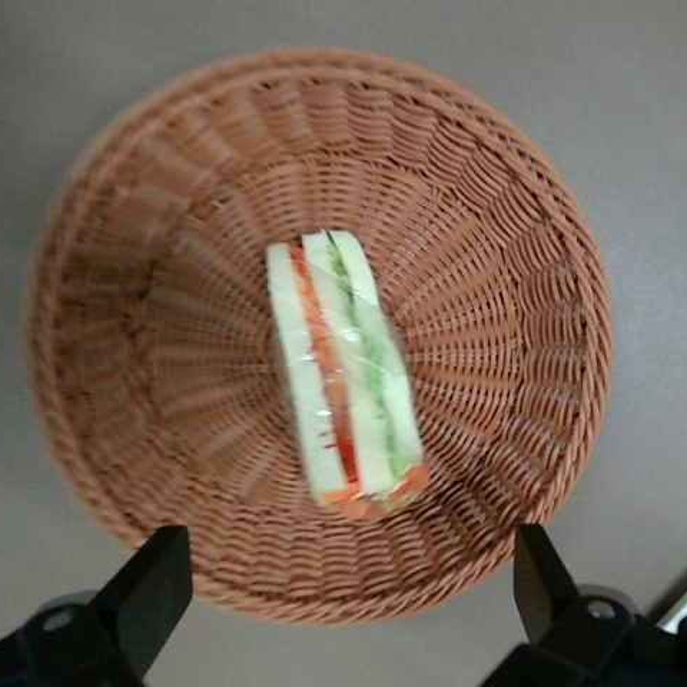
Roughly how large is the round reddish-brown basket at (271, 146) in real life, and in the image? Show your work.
Actual size ≈ 28.8 cm
Opposite edges: (27, 337), (610, 337)
Apparent size = 610 - 27 = 583 px
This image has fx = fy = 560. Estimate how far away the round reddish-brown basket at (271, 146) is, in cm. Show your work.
Depth = focal length * actual size / apparent size = 560 * 28.8 / 583 = 27.7 cm
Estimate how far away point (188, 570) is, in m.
0.144
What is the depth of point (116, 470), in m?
0.294
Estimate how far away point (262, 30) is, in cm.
29.7
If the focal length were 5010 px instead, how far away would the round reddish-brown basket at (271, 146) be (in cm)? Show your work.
Depth = focal length * actual size / apparent size = 5010 * 28.8 / 583 = 247.5 cm
